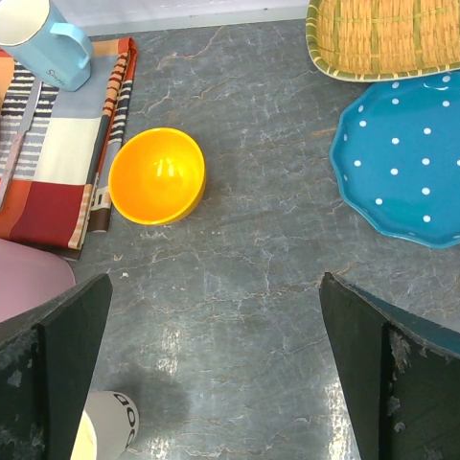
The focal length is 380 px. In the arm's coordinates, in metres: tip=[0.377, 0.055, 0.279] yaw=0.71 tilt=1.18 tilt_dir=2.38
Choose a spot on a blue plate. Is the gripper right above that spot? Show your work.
Blue plate: at (428, 153)
Spot straight below the gripper: (275, 322)
Gap right in the picture ≈ 0.171 m
Gap up in the picture ≈ 0.168 m
Picture right, in the arm's axes = (cos(yaw), sin(yaw)) = (cos(0.71), sin(0.71)) = (0.758, 0.652)
Picture up, in the arm's axes = (-sin(yaw), cos(yaw)) = (-0.652, 0.758)
Move = gap right × picture right + gap up × picture up = 0.171 × (0.758, 0.652) + 0.168 × (-0.652, 0.758) = (0.020, 0.239) m
New position = tip + move = (0.377, 0.055) + (0.020, 0.239) = (0.397, 0.294) m
Distance to move = √(0.020² + 0.239²) = 0.240 m
Lined up (within 0.02 m)? 0.240 ≥ 0.02, so no
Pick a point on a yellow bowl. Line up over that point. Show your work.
Yellow bowl: at (158, 172)
Spot straight below the gripper: (275, 322)
Gap right in the picture ≈ -0.126 m
Gap up in the picture ≈ 0.174 m
Picture right, in the arm's axes = (cos(yaw), sin(yaw)) = (cos(0.71), sin(0.71)) = (0.758, 0.652)
Picture up, in the arm's axes = (-sin(yaw), cos(yaw)) = (-0.652, 0.758)
Move = gap right × picture right + gap up × picture up = -0.126 × (0.758, 0.652) + 0.174 × (-0.652, 0.758) = (-0.209, 0.050) m
New position = tip + move = (0.377, 0.055) + (-0.209, 0.050) = (0.168, 0.105) m
Distance to move = √((-0.209)² + 0.050²) = 0.215 m
Lined up before the move (within 0.02 m)? 0.215 ≥ 0.02, so no
